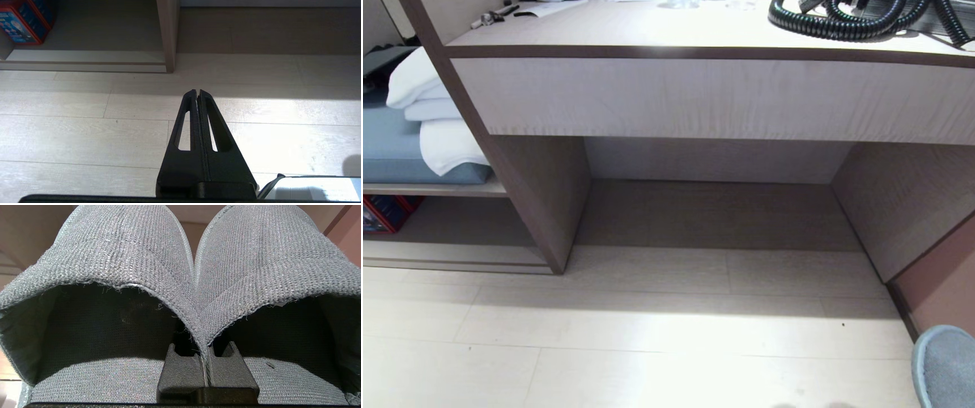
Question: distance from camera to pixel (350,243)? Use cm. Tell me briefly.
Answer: Looks like 50.5 cm.

